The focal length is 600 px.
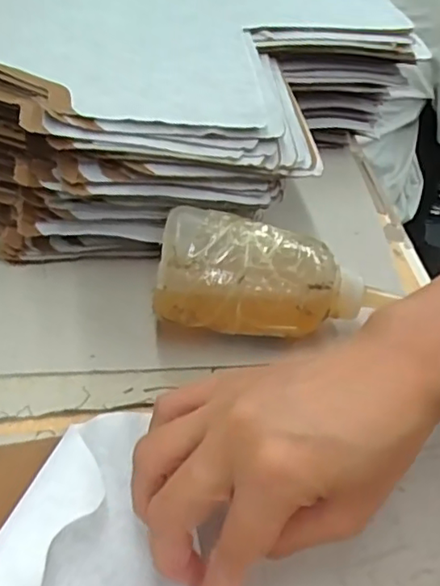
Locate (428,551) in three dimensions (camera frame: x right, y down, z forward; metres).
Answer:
(0.098, 0.121, 0.288)

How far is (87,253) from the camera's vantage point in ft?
1.260

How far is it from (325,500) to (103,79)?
26.7 cm

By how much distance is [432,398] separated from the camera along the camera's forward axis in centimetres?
24.9

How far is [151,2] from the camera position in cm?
42.9

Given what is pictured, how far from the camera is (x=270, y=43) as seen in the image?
1.353 feet

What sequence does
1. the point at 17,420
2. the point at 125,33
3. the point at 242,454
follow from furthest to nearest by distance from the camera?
the point at 125,33 → the point at 17,420 → the point at 242,454

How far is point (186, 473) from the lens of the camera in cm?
23.8

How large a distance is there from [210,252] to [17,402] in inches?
5.04

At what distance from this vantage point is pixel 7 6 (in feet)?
1.323

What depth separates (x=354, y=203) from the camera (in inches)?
17.05

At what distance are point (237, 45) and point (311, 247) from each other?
0.523ft

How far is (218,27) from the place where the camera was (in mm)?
419

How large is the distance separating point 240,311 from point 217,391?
7.3cm

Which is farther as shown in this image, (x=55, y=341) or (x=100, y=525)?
(x=55, y=341)

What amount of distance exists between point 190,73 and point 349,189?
0.484 feet

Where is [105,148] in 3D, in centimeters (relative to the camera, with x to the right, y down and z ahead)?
(-6.4, -8.0, 33.5)

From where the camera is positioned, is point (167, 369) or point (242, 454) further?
point (167, 369)

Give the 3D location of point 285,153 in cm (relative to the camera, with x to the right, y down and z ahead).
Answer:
(4.0, -8.5, 36.3)

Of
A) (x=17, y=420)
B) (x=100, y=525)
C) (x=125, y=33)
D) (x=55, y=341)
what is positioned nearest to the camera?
(x=100, y=525)

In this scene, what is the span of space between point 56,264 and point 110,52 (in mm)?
140

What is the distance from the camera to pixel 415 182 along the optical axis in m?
1.133

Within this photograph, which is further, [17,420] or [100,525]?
[17,420]
